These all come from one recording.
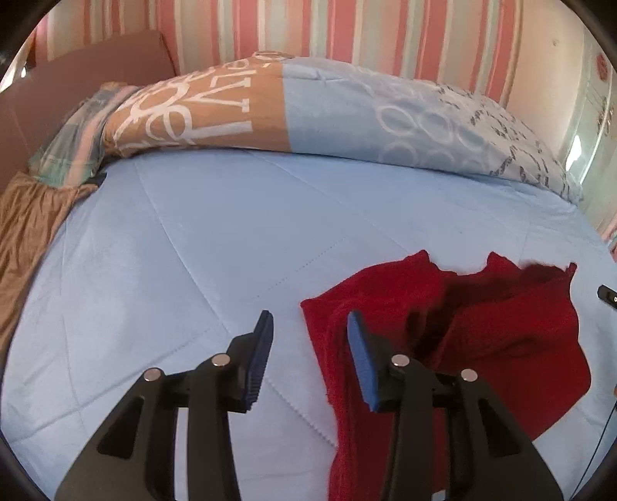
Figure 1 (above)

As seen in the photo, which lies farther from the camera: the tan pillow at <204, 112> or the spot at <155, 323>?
The tan pillow at <204, 112>
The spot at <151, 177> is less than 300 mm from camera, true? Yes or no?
No
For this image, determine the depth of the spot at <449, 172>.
477 mm
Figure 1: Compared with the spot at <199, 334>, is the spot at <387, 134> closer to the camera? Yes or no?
No
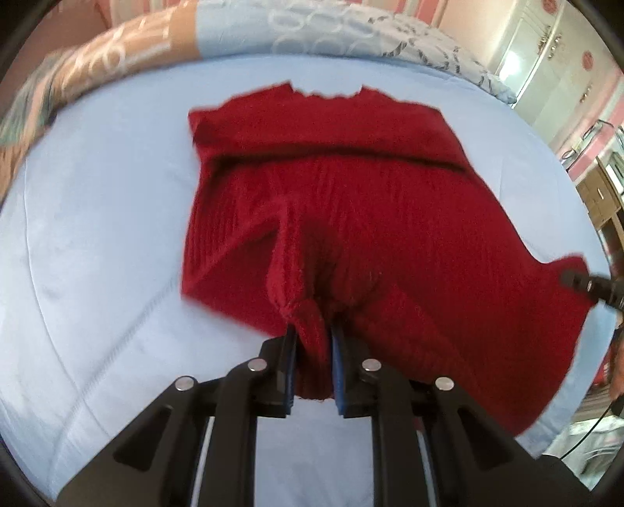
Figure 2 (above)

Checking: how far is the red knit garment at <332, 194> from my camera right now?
235 mm
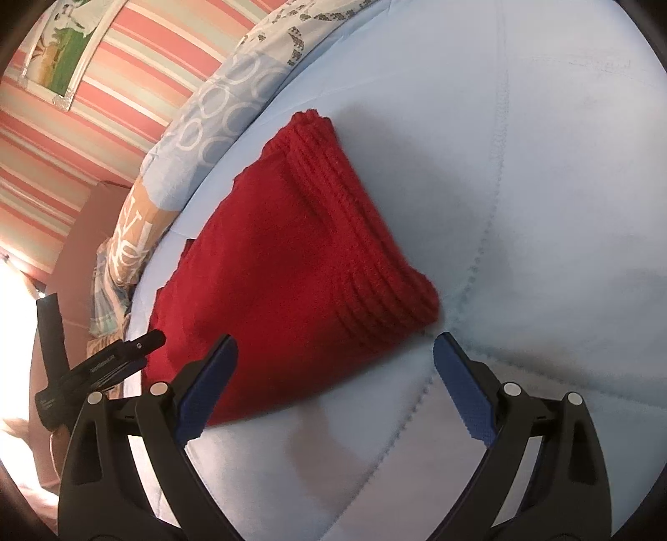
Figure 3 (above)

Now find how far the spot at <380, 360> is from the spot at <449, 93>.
199 mm
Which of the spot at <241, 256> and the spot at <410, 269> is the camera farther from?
The spot at <241, 256>
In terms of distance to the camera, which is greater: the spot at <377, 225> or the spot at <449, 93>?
The spot at <449, 93>
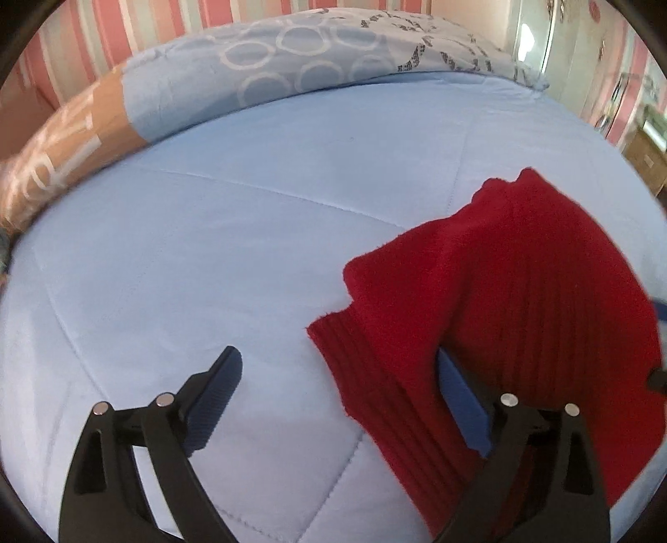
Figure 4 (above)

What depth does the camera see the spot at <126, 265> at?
197 mm
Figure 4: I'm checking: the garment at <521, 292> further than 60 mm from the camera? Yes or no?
Yes
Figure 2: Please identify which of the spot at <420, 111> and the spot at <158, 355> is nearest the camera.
The spot at <158, 355>
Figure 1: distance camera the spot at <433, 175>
458 mm
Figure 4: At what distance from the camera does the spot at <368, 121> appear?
298 mm
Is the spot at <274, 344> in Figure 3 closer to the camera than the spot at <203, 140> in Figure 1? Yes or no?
Yes
